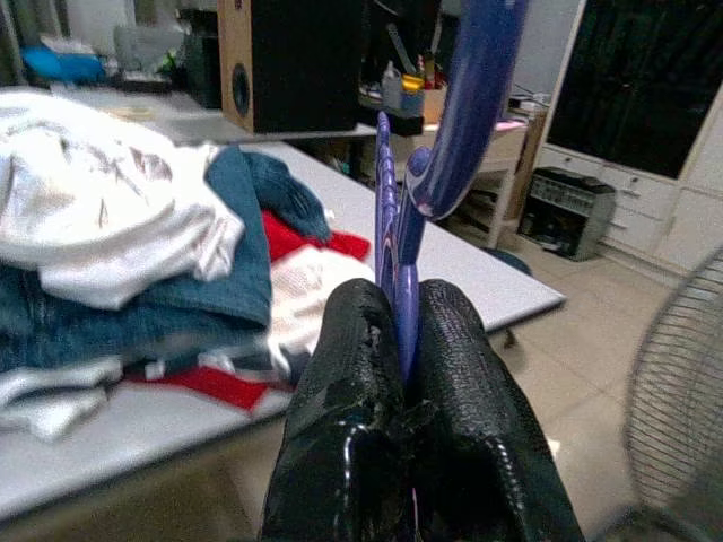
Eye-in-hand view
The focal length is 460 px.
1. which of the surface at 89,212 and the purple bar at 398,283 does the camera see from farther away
The surface at 89,212.
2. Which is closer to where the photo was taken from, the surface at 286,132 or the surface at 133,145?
The surface at 133,145.
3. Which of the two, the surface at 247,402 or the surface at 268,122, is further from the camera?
The surface at 268,122.
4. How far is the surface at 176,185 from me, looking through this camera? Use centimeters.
33.9 cm.
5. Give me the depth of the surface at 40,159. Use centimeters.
31.4 cm.
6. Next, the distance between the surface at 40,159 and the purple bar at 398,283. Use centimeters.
33.4 cm.
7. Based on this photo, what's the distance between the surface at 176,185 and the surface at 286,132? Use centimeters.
74.1 cm.
